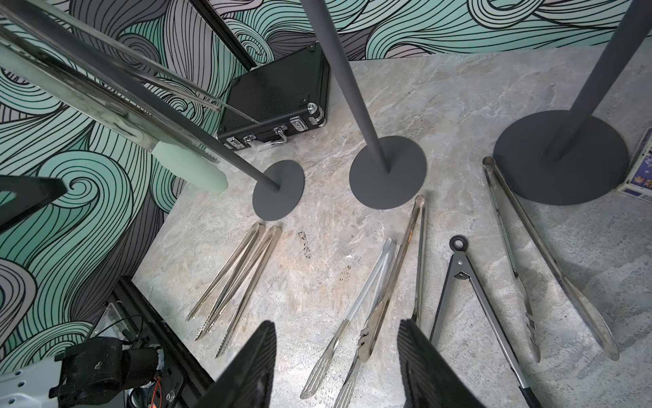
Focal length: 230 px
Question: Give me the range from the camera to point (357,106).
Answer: ~0.288 m

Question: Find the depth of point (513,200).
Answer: ~0.317 m

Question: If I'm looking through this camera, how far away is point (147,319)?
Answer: ~0.543 m

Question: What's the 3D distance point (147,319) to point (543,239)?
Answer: ~0.783 m

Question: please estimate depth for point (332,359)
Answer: ~0.341 m

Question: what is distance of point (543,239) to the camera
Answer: ~0.293 m

